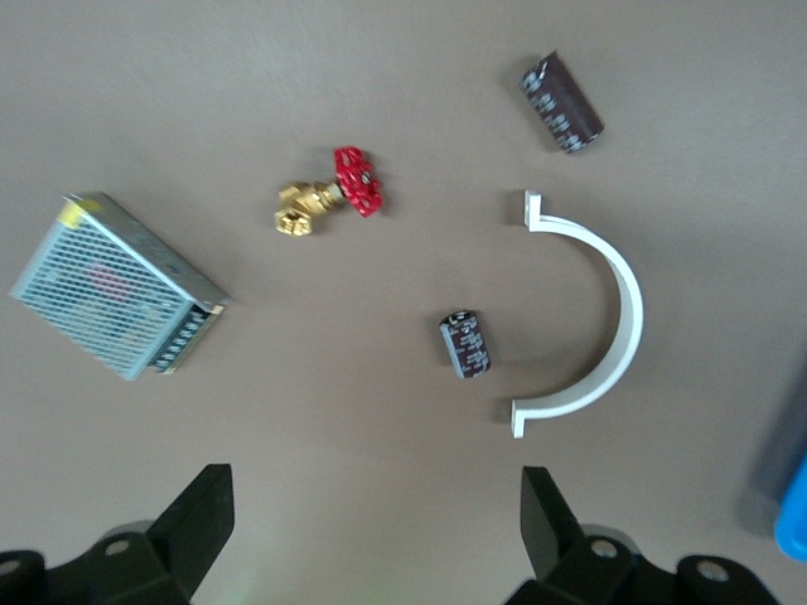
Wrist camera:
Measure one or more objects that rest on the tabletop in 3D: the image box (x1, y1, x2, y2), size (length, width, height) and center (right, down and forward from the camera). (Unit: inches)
1. brass valve: [275, 147, 382, 237]; [3.1, 1.8, 1.8]; [-2.3, -3.1, 13.9] in
2. metal power supply: [11, 193, 228, 381]; [5.1, 4.4, 1.5]; [-8.9, -0.2, 15.5] in
3. black cylindrical capacitor: [440, 310, 491, 378]; [1.9, 1.1, 1.1]; [2.0, 1.2, 15.4] in
4. white curved handle: [512, 190, 643, 439]; [7.6, 3.7, 1.0]; [5.3, 0.5, 15.0] in

